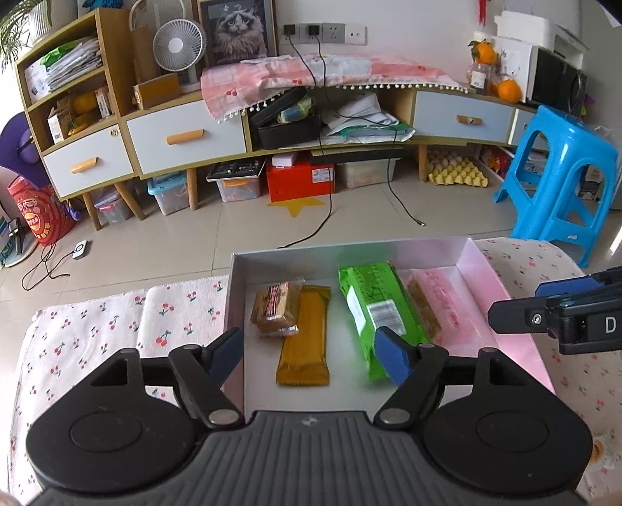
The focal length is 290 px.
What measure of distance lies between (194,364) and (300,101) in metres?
0.820

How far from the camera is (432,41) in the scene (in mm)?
820

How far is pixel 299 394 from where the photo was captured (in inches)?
8.40

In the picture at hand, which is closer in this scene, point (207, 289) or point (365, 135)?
point (207, 289)

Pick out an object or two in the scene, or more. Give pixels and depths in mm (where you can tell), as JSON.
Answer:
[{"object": "small brown cake packet", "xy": [276, 309], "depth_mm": 236}, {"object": "pink packet", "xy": [438, 302], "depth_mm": 241}, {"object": "orange bar", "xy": [307, 334], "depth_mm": 238}, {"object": "blue stool", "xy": [559, 187]}, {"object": "silver box", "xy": [350, 250], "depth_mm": 272}, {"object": "green pack", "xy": [375, 311], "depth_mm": 215}]

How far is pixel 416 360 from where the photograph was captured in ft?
0.310

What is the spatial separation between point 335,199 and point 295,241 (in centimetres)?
24.5

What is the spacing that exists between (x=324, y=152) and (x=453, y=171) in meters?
0.579

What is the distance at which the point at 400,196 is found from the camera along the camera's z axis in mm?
975

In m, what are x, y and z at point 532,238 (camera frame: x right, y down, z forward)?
(0.725, -0.086, 0.726)

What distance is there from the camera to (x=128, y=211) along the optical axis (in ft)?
3.130

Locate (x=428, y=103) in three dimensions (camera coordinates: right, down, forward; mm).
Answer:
(396, -527, 785)

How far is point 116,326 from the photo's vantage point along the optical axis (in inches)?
10.14

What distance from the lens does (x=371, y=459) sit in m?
0.046

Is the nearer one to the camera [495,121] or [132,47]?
[132,47]

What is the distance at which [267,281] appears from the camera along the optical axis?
285 mm

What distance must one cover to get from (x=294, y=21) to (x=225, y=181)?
64.3 cm

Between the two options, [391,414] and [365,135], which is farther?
[365,135]
